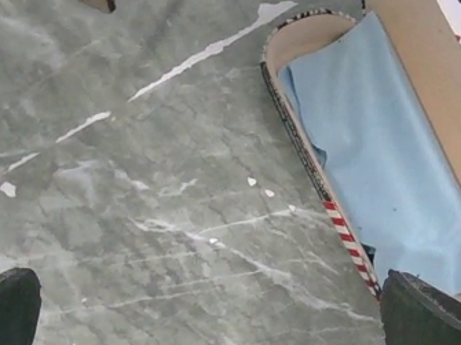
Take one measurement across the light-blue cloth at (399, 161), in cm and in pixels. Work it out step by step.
Real size ≈ 5.3 cm
Edge pixels: (336, 192), (438, 143)
Size in the image = √((438 - 336)² + (192 - 143)²) = 113 px
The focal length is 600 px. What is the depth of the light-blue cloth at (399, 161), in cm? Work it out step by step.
Depth = focal length · real size / size in the image = 600 · 5.3 / 113 = 28.1 cm
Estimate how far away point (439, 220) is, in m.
0.284
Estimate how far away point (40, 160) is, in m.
0.301
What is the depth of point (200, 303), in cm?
29.5
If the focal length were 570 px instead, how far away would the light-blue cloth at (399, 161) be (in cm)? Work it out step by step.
Depth = focal length · real size / size in the image = 570 · 5.3 / 113 = 26.7 cm
